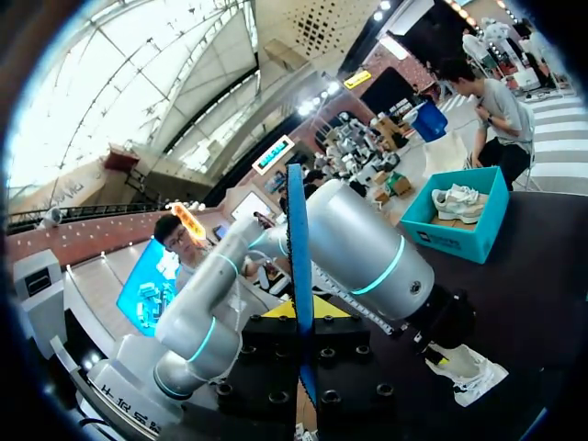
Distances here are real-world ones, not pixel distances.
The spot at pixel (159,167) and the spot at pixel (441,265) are 22.4 feet apart.
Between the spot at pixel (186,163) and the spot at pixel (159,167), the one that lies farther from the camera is the spot at pixel (186,163).
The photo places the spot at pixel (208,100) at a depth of 14.8 feet.
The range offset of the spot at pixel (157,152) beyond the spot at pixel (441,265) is 12.0 feet.
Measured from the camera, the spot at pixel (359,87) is 17.2 feet away.
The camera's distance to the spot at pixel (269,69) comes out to 16.7 feet.
